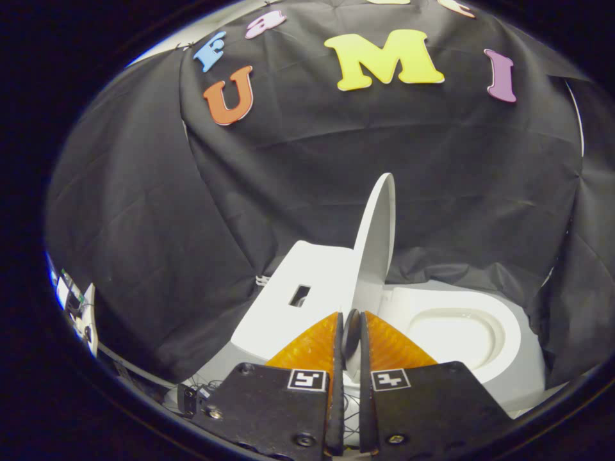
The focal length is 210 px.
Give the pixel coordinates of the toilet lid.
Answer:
(377, 243)

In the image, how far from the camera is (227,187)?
1.103m

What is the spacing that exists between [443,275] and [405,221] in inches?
19.90

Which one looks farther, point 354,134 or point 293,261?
point 354,134

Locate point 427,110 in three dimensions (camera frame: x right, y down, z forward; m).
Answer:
(0.392, -0.506, 0.520)

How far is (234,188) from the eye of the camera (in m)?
1.107

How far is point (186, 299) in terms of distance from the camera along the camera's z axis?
3.530ft

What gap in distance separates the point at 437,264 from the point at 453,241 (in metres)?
0.227

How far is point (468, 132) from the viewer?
19.65 inches

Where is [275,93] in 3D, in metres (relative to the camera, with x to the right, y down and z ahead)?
(-0.182, -0.662, 0.686)

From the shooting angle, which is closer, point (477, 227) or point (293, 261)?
point (293, 261)

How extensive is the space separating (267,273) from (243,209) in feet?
1.778

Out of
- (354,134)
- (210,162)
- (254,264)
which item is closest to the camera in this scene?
(354,134)

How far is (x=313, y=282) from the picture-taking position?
46.3 centimetres

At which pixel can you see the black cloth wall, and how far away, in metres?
(464, 179), 0.641 metres

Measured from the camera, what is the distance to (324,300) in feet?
1.331

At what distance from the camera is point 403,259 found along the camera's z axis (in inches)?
44.85

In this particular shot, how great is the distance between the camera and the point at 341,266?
0.489 metres

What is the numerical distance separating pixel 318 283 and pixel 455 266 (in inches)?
38.20
